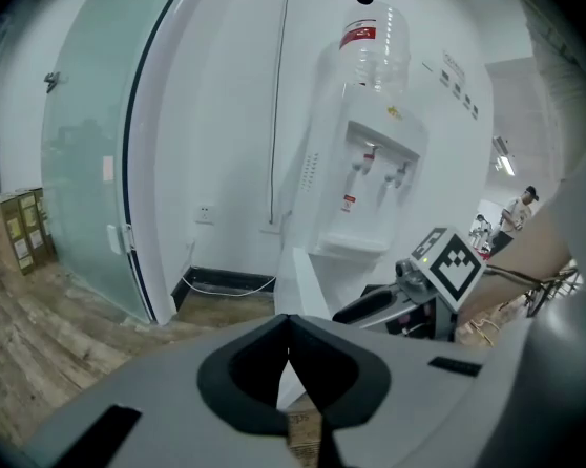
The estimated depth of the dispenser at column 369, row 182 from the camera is 41.2 centimetres.
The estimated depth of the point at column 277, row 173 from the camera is 59.5 centimetres.
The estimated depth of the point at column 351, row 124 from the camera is 32.3 centimetres.
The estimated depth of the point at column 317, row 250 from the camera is 42.6 centimetres.
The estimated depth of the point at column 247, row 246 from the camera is 69.1 centimetres.
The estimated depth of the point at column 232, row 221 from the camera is 63.9 centimetres.
